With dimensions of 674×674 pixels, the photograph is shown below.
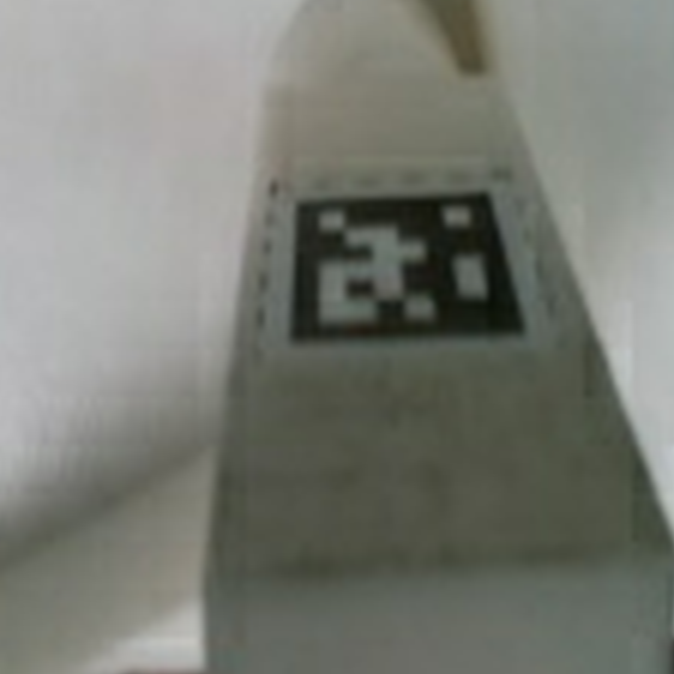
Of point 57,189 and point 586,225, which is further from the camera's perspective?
point 57,189

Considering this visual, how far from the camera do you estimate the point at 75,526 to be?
16.2cm

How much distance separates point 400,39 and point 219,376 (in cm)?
4.7

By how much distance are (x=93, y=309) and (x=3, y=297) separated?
1.4 centimetres

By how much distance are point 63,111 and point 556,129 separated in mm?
75

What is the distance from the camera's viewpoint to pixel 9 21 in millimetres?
143

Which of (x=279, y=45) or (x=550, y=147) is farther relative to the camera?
(x=279, y=45)

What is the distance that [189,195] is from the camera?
0.496ft

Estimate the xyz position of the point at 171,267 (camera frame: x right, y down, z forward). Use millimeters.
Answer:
(-27, -6, 154)

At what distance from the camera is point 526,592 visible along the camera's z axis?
2.44 inches

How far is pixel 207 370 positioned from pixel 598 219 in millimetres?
66

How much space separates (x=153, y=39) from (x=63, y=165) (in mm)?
19

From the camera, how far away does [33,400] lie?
0.519ft

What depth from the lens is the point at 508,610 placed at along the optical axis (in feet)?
0.204

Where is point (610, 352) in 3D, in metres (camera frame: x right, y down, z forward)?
(0.038, 0.001, 0.132)

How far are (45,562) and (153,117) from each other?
0.045 m

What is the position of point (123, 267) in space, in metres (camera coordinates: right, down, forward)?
(-0.034, -0.006, 0.154)

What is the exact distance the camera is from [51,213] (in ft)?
0.495

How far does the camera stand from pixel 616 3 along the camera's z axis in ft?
0.393

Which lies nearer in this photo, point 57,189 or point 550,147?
point 550,147

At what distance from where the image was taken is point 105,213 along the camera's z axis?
151 millimetres
